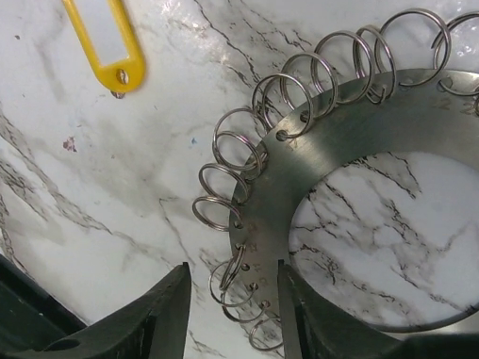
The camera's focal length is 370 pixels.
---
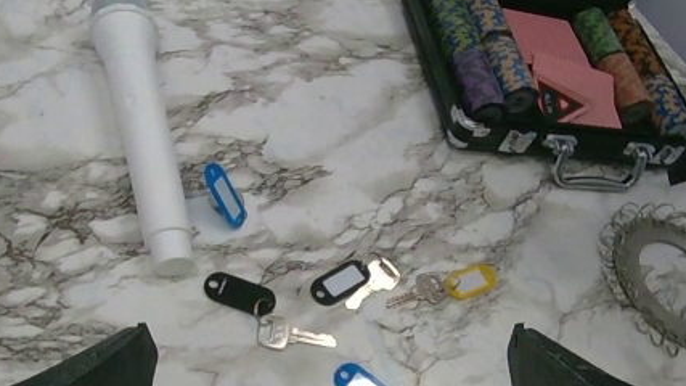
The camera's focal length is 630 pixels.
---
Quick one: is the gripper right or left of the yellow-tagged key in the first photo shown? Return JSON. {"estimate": "right"}
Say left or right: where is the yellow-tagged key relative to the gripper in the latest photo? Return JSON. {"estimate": "right"}
